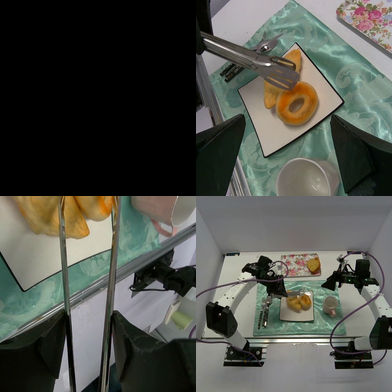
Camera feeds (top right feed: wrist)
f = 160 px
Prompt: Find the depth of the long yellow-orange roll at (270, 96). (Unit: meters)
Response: Looks like 0.357 meters.

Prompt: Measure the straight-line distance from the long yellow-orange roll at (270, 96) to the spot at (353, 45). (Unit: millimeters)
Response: Estimated: 229 millimeters.

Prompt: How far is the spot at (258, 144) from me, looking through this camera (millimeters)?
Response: Looks like 396 millimeters.

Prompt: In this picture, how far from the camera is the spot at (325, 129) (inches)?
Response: Around 13.3 inches.

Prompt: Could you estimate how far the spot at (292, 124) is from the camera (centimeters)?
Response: That's 36.5 centimeters.

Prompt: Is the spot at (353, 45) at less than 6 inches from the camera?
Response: No

